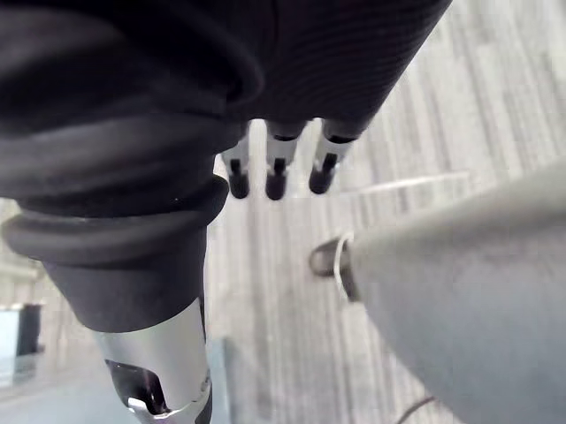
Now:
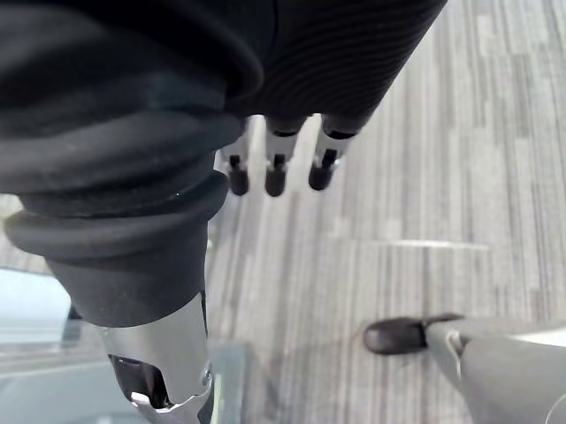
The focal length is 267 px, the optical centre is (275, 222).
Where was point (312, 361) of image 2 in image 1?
[300, 341]
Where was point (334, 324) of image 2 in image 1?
[317, 295]
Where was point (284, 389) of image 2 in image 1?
[275, 378]
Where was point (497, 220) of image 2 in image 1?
[473, 140]
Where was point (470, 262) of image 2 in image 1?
[452, 193]
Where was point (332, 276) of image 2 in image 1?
[306, 243]
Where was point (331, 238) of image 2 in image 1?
[296, 201]
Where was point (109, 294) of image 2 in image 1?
on the gripper
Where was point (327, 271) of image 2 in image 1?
[299, 238]
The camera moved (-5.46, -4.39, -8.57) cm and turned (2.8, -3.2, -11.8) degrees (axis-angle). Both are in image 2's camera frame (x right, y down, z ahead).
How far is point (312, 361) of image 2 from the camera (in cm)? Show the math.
In image 1: (300, 341)
Lens distortion: small
Without the rotation = (300, 341) rotated by (-2.8, 3.2, 11.8) degrees = (289, 362)
Shift in x = 289 - 312 = -23 px
Pixels from centre = 289 - 275 = 14 px
Depth = (focal length × move right - pixels from centre × move ahead) / shift = (267 × (-5.46) - 14 × (-8.57)) / (-23) = (-1457.82 - (-119.98)) / (-23) = -1337.84 / (-23) = 58.2 cm
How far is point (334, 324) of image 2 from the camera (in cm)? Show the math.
In image 1: (317, 295)
Lens distortion: small
Without the rotation = (317, 295) rotated by (-2.8, 3.2, 11.8) degrees = (315, 319)
Shift in x = 315 - 334 = -19 px
Pixels from centre = 315 - 275 = 40 px
Depth = (focal length × move right - pixels from centre × move ahead) / shift = (267 × (-5.46) - 40 × (-8.57)) / (-19) = (-1457.82 - (-342.8)) / (-19) = -1115.02 / (-19) = 58.7 cm
